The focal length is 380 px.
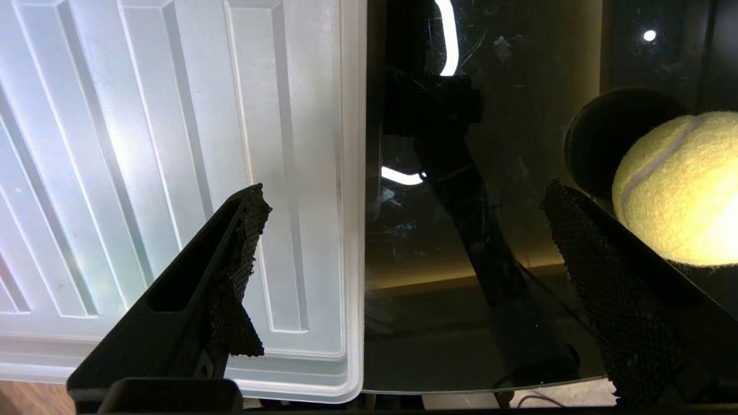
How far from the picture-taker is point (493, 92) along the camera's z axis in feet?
0.589

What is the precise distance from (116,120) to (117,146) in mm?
12

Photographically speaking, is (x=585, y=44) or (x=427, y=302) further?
(x=427, y=302)

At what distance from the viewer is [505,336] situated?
0.251m

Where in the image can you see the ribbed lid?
(172, 143)

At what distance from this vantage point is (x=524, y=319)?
0.799 ft

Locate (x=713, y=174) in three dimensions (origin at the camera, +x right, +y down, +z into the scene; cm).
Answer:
(12.8, -1.2, 13.7)

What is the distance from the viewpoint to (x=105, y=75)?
0.499 feet

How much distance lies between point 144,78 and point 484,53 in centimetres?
14.7

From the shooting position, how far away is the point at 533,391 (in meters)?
0.271

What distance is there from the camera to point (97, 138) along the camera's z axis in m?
0.162

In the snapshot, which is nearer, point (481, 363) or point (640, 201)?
point (640, 201)

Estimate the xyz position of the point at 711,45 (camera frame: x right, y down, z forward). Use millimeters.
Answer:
(152, -72, 164)

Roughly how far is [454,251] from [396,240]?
35 millimetres

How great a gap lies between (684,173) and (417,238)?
125 millimetres

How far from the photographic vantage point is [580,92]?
17.7cm

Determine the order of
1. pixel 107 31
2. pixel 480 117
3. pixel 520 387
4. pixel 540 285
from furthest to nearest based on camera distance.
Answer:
pixel 520 387 → pixel 540 285 → pixel 480 117 → pixel 107 31

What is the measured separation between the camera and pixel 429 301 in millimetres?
242
